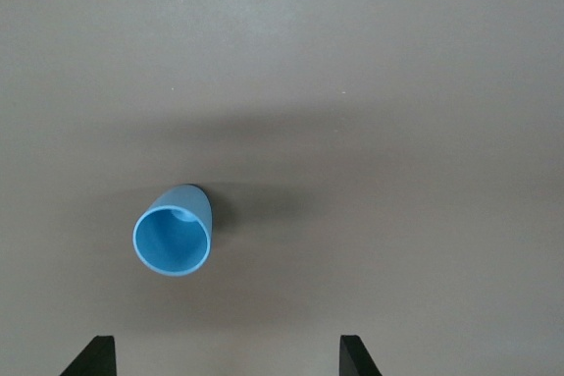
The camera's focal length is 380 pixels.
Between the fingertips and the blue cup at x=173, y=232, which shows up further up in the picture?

the blue cup at x=173, y=232

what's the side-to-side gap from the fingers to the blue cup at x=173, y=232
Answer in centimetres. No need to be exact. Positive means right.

-9

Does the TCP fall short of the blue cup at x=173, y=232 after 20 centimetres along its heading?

yes

